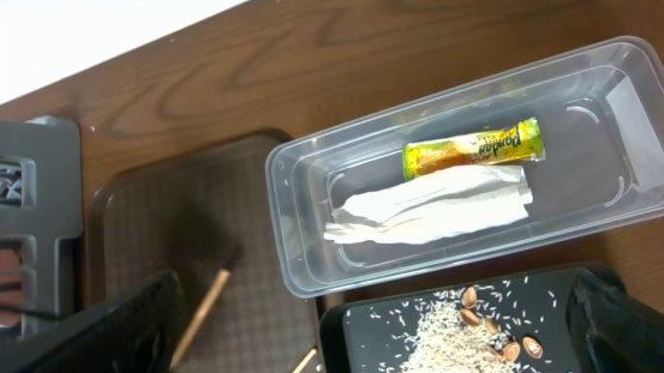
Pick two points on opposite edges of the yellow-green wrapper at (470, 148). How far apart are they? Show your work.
True size ≈ 13.1 cm
Opposite edges: (402, 158), (541, 138)
Apparent size = √((541 - 402)² + (158 - 138)²) = 140 px
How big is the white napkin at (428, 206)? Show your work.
True size ≈ 19.4 cm
Opposite edges: (325, 230), (526, 185)
Apparent size = √((526 - 325)² + (230 - 185)²) = 206 px
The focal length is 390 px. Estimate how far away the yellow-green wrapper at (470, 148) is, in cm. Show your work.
Depth = focal length × true size / apparent size = 390 × 13.1 / 140 = 36.5 cm
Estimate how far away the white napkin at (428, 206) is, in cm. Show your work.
Depth = focal length × true size / apparent size = 390 × 19.4 / 206 = 36.7 cm
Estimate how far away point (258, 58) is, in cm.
48.7
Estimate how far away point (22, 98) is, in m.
0.597
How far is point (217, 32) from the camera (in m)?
0.511
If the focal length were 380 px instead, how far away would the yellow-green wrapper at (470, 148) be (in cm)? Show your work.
Depth = focal length × true size / apparent size = 380 × 13.1 / 140 = 35.6 cm
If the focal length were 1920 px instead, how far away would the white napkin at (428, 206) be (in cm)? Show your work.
Depth = focal length × true size / apparent size = 1920 × 19.4 / 206 = 180.8 cm
